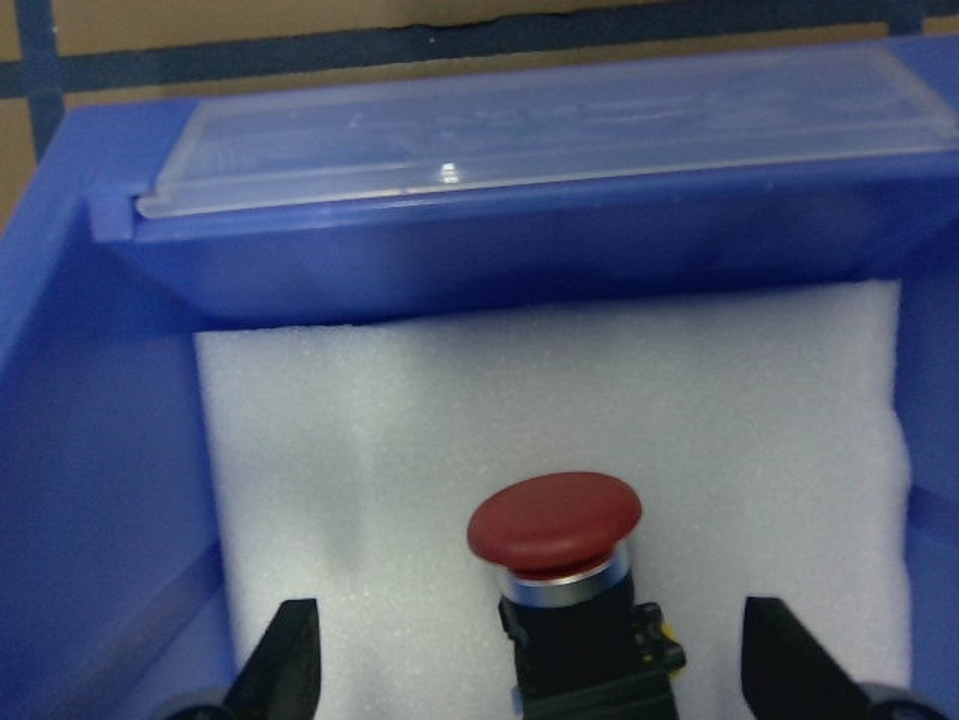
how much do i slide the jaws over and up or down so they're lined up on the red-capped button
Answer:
1 mm right / 26 mm up
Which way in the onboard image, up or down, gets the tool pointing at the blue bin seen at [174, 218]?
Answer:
up
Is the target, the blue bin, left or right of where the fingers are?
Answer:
left
